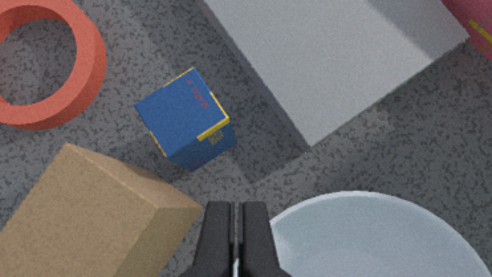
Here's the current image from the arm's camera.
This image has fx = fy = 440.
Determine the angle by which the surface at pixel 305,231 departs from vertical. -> About 51 deg
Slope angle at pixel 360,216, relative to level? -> About 45 deg
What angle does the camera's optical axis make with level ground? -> About 81 deg
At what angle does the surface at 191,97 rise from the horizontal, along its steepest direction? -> About 0 deg
